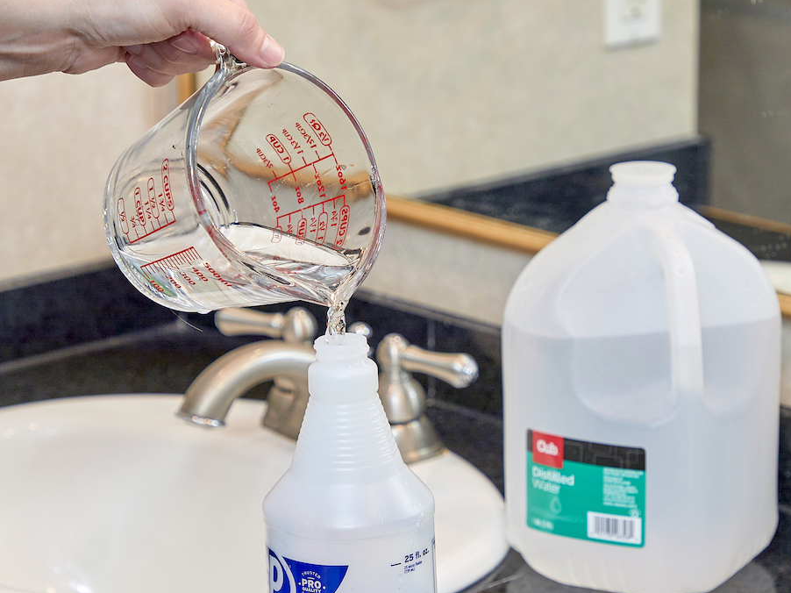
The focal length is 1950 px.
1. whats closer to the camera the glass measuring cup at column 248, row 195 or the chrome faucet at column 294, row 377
the glass measuring cup
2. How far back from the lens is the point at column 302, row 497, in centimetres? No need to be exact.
88 cm
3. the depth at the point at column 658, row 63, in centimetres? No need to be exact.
140 cm
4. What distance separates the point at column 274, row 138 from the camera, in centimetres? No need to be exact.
98 cm
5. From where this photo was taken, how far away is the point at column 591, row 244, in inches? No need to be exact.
45 in
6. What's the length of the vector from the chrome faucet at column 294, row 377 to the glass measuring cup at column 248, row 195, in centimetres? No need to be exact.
34 cm
